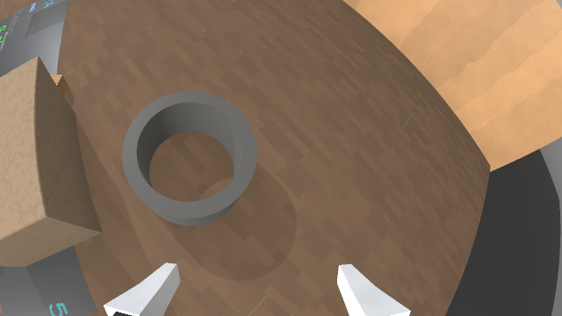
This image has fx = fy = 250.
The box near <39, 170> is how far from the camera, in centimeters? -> 9.0 centimeters
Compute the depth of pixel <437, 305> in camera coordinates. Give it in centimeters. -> 22.6 centimeters
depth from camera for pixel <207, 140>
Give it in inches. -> 8.6 inches
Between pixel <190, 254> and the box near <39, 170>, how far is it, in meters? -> 0.129 meters
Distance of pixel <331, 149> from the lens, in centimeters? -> 25.7 centimeters
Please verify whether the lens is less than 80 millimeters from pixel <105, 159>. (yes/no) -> no
